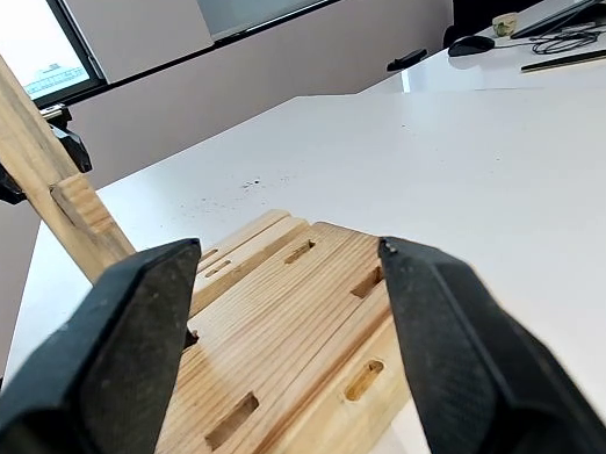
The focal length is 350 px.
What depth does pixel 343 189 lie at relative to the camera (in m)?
0.453

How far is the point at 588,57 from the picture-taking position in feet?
1.806

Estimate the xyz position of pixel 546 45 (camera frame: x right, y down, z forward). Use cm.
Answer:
(46.7, -34.8, 67.6)

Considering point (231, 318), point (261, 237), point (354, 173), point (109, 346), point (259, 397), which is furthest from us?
point (354, 173)

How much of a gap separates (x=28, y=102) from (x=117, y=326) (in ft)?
0.716

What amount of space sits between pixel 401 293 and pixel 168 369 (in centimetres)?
5.7

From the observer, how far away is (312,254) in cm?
29.6

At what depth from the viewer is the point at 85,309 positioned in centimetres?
6.4

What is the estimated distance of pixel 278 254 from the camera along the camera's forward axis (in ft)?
1.028

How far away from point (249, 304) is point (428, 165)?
0.936 ft

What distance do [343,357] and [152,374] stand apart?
0.485 feet

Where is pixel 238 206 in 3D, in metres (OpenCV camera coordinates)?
(-0.095, -0.031, 0.520)

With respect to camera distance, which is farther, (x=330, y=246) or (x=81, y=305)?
(x=330, y=246)

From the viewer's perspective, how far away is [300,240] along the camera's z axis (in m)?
0.323

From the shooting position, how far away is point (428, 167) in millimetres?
423

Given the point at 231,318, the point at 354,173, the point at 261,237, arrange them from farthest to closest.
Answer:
the point at 354,173 > the point at 261,237 > the point at 231,318

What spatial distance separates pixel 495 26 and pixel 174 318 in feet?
3.367

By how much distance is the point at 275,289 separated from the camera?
275mm

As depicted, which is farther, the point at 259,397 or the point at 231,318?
the point at 231,318

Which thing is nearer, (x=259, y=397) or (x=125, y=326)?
(x=125, y=326)

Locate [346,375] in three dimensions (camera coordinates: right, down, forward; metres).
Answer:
(0.024, 0.081, 0.192)

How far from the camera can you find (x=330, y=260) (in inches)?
11.10

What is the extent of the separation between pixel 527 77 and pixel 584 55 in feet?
0.295
